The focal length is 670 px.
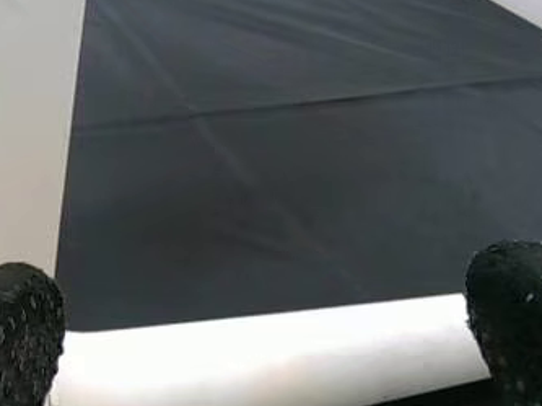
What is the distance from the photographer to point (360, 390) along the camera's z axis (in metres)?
0.208

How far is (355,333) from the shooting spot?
0.691ft

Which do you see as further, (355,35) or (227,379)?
(355,35)

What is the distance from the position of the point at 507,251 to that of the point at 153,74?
34.2 cm

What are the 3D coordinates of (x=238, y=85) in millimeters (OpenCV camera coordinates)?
(-21, -74, 425)

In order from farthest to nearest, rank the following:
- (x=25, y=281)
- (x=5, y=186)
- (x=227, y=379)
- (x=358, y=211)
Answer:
1. (x=358, y=211)
2. (x=227, y=379)
3. (x=5, y=186)
4. (x=25, y=281)

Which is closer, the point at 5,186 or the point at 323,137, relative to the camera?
the point at 5,186

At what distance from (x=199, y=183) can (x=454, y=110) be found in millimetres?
230

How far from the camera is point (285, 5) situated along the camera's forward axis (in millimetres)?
574

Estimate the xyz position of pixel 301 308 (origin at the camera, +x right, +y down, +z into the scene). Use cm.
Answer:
(1.2, 4.2, 26.2)

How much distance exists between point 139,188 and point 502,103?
0.314 meters

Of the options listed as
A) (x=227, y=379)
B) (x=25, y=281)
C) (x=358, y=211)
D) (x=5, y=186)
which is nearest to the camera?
(x=25, y=281)

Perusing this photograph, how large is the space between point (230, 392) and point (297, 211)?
144 millimetres

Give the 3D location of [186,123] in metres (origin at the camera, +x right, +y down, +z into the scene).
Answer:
(-0.047, -0.044, 0.369)

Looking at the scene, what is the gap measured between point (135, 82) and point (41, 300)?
32.0cm

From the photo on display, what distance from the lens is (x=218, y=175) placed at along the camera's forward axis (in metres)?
0.332

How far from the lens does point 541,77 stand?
58.1 cm

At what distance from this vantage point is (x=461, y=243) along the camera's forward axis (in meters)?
0.332

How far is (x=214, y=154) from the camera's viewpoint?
1.143 feet

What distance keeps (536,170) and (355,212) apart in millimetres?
154

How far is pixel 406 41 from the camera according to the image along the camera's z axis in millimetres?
572

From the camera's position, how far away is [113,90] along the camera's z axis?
1.248 feet

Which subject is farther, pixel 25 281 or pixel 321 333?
pixel 321 333
